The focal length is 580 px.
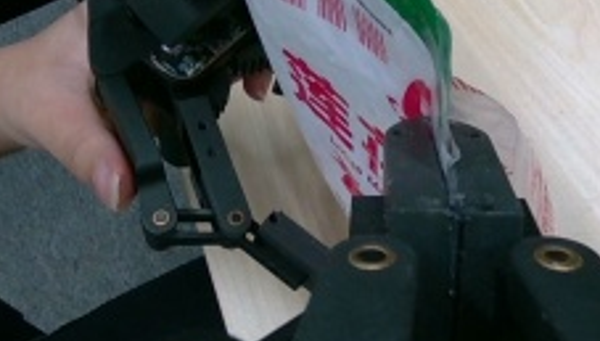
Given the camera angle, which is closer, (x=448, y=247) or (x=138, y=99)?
(x=448, y=247)

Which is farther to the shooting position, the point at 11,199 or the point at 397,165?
the point at 11,199

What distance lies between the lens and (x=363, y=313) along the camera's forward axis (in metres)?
0.062

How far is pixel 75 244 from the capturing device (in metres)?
1.120

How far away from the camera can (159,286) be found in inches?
16.86

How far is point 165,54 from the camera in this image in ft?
0.630

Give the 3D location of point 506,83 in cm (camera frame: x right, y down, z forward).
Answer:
(11.6, -4.9, 30.8)

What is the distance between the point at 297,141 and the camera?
33.1 centimetres

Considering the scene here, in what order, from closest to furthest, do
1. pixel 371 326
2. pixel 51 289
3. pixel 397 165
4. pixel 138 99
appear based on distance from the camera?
pixel 371 326
pixel 397 165
pixel 138 99
pixel 51 289

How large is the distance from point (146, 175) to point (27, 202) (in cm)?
109.6

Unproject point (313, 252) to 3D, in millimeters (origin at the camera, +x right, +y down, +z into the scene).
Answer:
(5, 28, 201)

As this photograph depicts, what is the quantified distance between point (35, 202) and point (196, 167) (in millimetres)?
1089

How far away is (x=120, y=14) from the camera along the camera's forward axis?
0.639 feet

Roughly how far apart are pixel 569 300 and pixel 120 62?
0.546 feet

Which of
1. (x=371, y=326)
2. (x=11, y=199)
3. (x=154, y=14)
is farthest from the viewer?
(x=11, y=199)

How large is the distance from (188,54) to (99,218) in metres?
1.000

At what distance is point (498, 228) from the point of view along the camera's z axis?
76 millimetres

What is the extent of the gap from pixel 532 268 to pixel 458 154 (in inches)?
1.16

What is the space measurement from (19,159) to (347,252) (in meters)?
1.297

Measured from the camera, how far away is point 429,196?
8.2 centimetres

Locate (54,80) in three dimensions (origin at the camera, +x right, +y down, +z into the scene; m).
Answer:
(-0.092, -0.035, 0.231)

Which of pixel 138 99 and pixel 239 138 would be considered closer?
pixel 138 99

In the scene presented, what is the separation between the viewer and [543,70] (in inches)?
12.04
